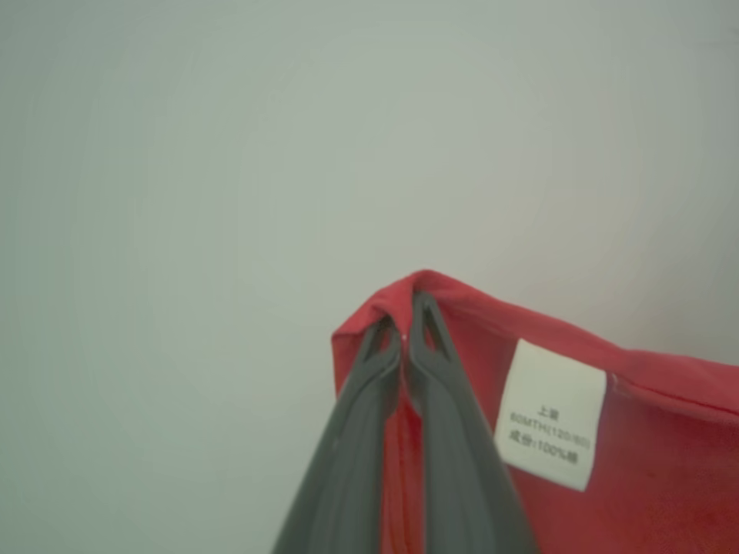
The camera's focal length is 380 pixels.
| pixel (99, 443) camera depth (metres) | 0.29 |
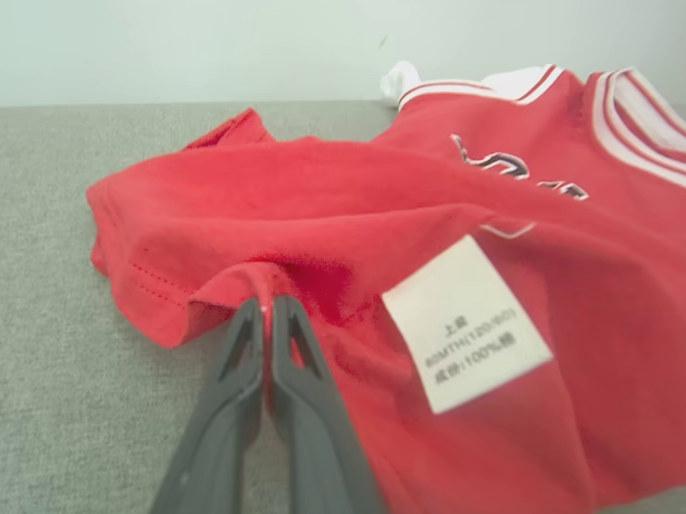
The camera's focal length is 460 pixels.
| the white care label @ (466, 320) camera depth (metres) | 0.11 |
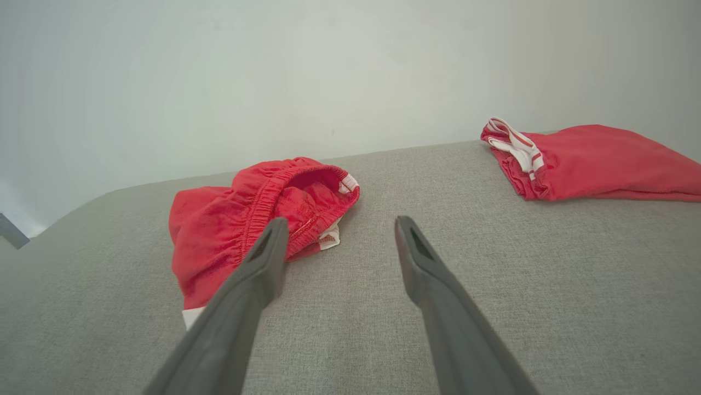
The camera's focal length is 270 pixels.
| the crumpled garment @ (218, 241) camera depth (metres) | 0.21 |
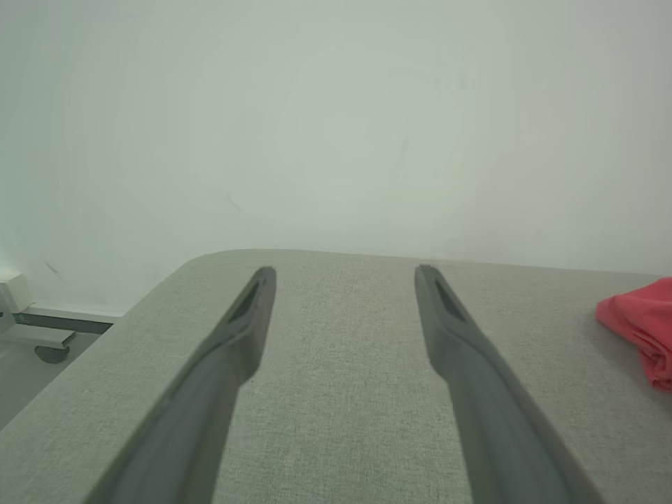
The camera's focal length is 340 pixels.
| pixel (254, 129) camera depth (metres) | 0.61 |
